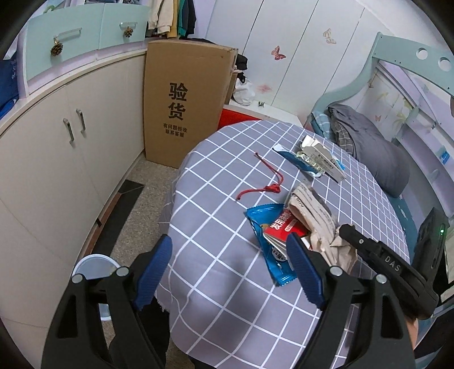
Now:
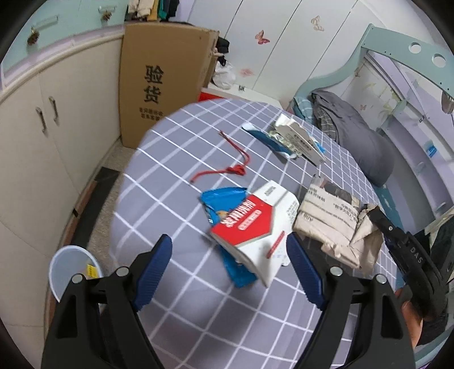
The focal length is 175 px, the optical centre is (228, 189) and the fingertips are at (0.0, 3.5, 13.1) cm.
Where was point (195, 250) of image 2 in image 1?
[244, 256]
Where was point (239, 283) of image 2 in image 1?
[280, 283]
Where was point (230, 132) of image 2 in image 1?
[264, 153]
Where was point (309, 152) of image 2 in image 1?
[331, 170]
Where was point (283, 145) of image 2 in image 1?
[309, 164]
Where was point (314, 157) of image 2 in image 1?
[336, 174]
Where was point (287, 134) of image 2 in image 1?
[312, 154]
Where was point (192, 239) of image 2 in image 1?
[242, 247]
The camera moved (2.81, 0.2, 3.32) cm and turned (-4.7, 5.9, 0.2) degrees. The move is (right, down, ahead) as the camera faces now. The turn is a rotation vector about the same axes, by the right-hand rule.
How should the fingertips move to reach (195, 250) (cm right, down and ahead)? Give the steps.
Match in image 1: (244, 256)
Lens distortion: too large to triangulate
Estimated depth ≈ 14.5 cm
Right of the camera ≈ -2.9 cm
Down from the camera ≈ 5.3 cm
Offset = (right, down, depth) - fingertips = (-2.9, 5.3, 14.5) - (0.0, 3.5, 13.1) = (-2.9, 1.8, 1.4) cm
Is that point where the fingertips would close? no
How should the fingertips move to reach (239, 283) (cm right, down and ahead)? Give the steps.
Match in image 1: (280, 283)
Lens distortion: too large to triangulate
Estimated depth ≈ 13.6 cm
Right of the camera ≈ 0.9 cm
Down from the camera ≈ 8.2 cm
Offset = (right, down, depth) - fingertips = (0.9, 8.2, 13.6) - (0.0, 3.5, 13.1) = (0.9, 4.7, 0.5) cm
Is that point where the fingertips would close? no
